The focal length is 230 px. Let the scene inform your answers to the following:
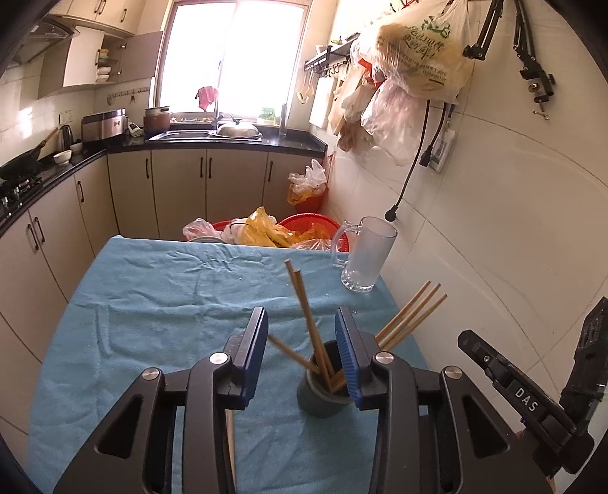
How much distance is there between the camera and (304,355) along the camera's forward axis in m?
0.353

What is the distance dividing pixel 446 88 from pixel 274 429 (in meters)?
0.692

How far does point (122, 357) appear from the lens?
257 mm

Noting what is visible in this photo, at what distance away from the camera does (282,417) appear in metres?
0.262

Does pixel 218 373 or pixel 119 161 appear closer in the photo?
pixel 218 373

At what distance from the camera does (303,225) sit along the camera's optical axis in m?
0.977

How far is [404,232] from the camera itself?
640mm

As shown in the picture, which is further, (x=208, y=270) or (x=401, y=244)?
(x=401, y=244)

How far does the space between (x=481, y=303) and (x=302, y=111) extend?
5.667ft

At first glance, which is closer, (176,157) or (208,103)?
(176,157)

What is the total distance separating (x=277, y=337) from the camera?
0.371m

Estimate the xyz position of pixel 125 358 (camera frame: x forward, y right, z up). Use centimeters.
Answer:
(25.8, -27.4, -16.3)

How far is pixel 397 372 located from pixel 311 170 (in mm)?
1177

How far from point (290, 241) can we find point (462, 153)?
655 millimetres

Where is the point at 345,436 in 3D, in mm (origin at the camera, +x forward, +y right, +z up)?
(247, 60, -255)

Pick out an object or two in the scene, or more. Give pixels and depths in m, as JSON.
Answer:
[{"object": "holder", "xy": [323, 395], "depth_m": 0.220}]

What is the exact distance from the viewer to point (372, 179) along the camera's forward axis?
818mm

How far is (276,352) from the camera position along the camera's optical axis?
1.139ft
